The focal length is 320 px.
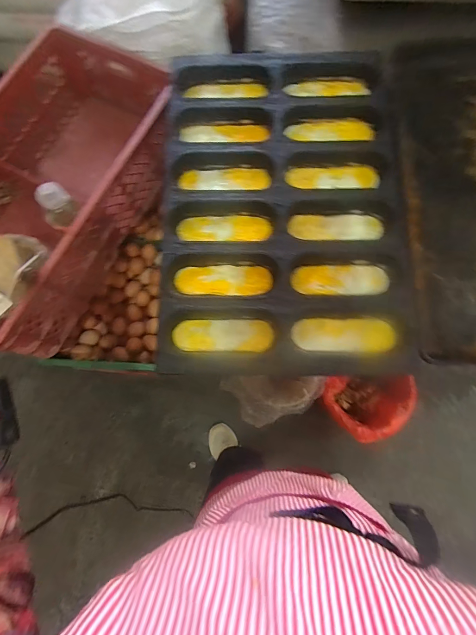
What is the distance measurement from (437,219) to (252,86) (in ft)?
1.45

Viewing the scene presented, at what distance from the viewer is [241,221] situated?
1.893ft

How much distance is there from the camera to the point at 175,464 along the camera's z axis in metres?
1.18

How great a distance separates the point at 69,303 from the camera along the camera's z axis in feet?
2.31

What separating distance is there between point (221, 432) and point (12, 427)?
2.963ft

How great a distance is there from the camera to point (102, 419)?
124.0cm

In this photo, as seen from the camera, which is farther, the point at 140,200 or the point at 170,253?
the point at 140,200

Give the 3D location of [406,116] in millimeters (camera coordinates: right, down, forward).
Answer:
(320, -384, 620)

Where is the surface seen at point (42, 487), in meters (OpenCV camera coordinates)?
(-0.702, 0.609, 1.146)

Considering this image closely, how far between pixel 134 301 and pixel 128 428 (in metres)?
0.61

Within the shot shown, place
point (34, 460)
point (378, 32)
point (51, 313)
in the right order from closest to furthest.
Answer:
point (51, 313)
point (378, 32)
point (34, 460)

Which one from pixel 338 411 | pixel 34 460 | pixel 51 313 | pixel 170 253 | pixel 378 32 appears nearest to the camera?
pixel 170 253

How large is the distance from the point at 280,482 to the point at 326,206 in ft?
1.52

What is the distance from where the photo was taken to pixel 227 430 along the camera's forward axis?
3.902 feet

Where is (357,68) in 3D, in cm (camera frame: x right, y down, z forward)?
(22.9, -48.0, 62.1)

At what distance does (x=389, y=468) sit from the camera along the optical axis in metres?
1.31

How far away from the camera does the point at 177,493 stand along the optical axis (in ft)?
3.71

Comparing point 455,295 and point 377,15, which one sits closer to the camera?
point 455,295

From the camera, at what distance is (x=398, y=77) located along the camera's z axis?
2.029 feet

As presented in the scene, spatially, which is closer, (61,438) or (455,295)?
(455,295)

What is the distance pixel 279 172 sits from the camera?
0.58 m

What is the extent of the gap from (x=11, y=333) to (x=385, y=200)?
0.70 m

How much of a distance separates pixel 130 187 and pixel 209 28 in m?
0.42
